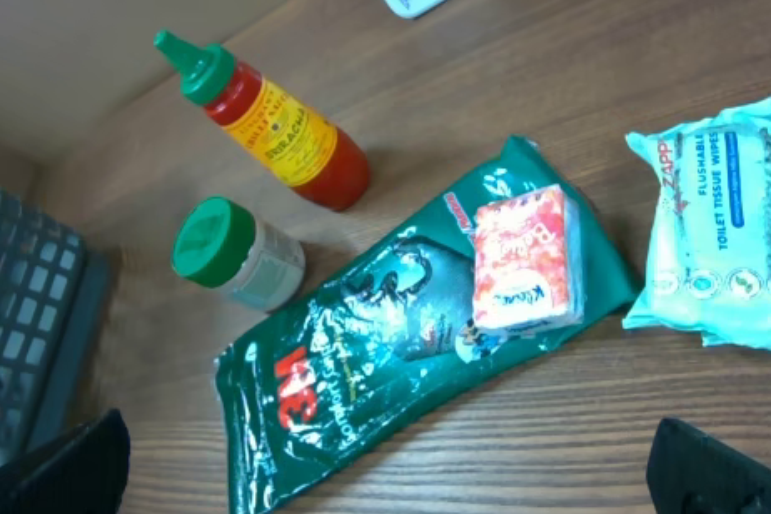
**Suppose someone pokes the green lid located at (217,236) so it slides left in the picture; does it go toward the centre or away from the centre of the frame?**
away from the centre

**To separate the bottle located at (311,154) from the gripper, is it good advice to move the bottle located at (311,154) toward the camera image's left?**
yes

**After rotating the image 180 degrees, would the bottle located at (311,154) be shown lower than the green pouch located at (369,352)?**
yes

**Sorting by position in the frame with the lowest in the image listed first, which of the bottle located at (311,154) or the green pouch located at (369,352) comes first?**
the green pouch

